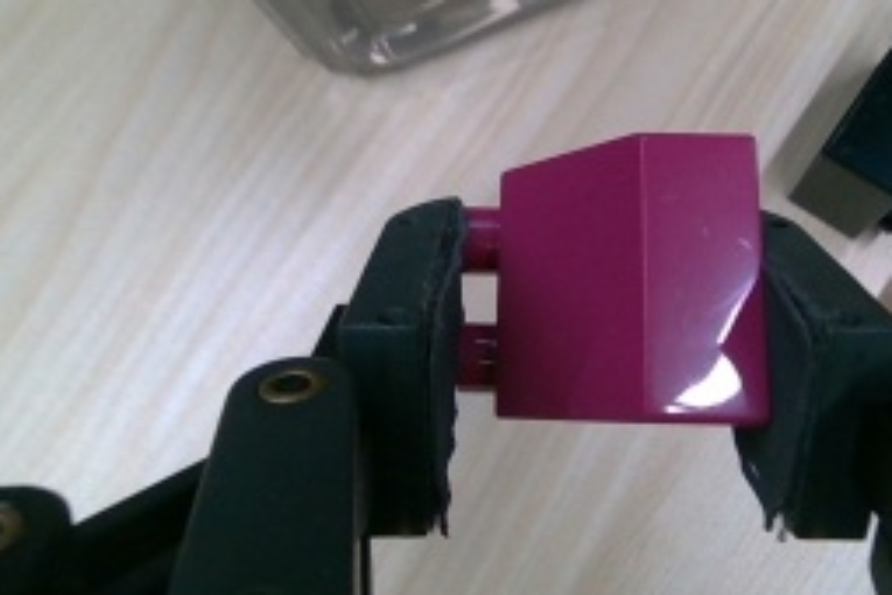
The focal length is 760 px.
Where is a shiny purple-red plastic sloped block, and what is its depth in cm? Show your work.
Location: (634, 278)
Opposite edges: (613, 141), (613, 421)
Size in pixels = 421 - 141 = 280 px
Real size ≈ 3.4 cm
Distance from the camera = focal length · real size / size in pixels = 760 · 3.4 / 280 = 9.2 cm
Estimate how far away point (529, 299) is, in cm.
10.0
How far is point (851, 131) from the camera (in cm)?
16.6
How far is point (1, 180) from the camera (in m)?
0.218
